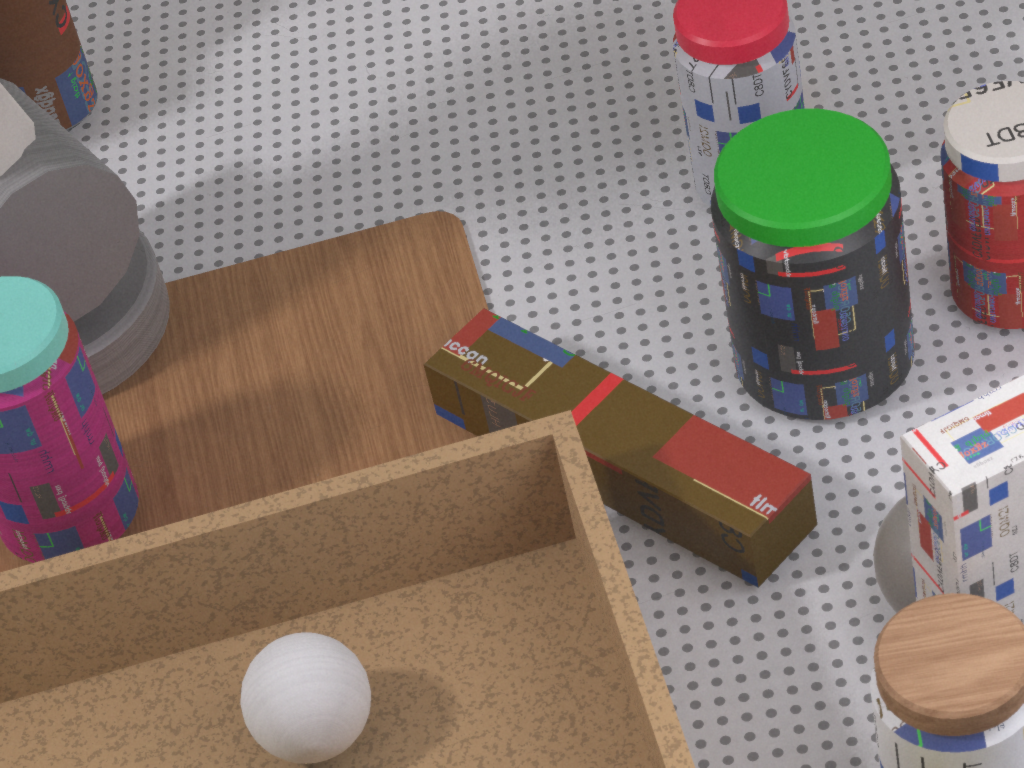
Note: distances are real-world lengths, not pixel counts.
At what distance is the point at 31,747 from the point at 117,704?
4.3 cm

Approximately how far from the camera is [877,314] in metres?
1.347

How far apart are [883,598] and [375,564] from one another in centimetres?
23.0

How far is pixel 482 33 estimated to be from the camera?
5.347 ft

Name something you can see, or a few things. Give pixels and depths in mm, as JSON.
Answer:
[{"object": "ball", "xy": [305, 698], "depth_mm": 1256}]

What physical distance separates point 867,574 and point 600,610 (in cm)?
12.1

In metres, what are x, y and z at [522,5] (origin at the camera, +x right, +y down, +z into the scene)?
(0.006, -0.211, 1.641)

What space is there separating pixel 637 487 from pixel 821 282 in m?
0.125

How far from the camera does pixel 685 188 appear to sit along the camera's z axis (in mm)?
1518

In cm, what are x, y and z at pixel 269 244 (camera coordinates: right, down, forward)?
(-12.7, -7.3, 154.0)

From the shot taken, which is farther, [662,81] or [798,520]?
[662,81]

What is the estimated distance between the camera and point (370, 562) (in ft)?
4.392

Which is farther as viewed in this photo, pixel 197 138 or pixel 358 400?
pixel 197 138

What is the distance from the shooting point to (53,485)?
135.8cm

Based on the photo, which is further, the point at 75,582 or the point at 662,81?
the point at 662,81

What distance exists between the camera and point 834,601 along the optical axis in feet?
4.322

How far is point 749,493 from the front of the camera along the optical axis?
131.6cm

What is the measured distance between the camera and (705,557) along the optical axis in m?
1.340
